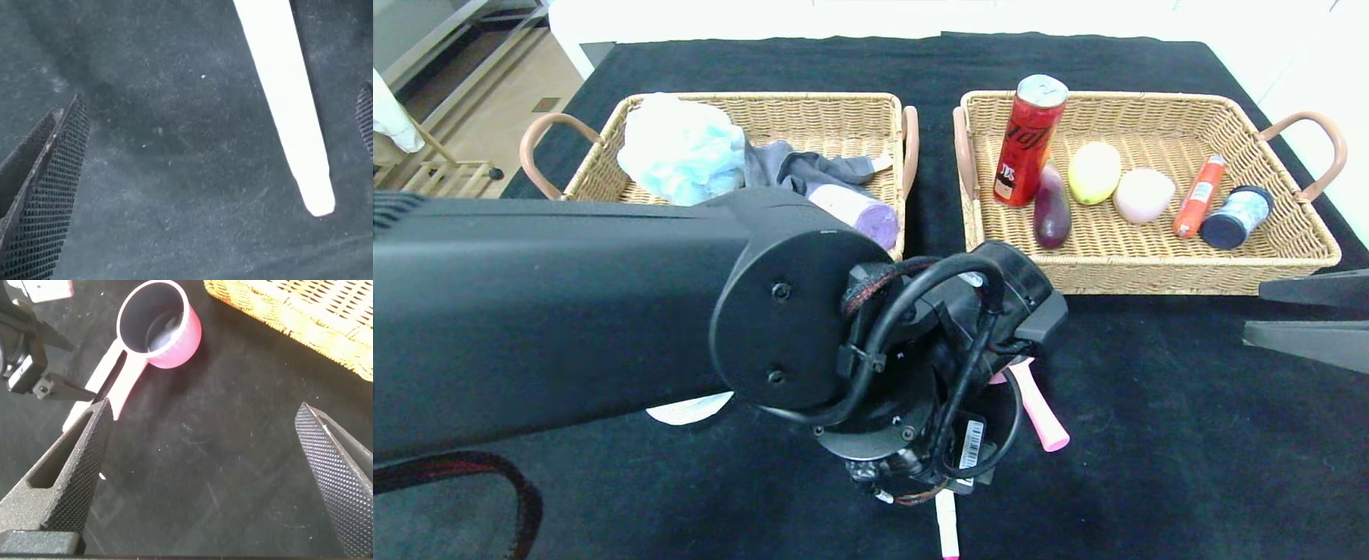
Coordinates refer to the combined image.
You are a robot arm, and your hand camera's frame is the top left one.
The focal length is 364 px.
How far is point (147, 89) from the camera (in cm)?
12.6
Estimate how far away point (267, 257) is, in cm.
20.2
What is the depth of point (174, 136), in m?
0.140
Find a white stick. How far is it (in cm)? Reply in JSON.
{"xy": [273, 59], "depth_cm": 12.7}
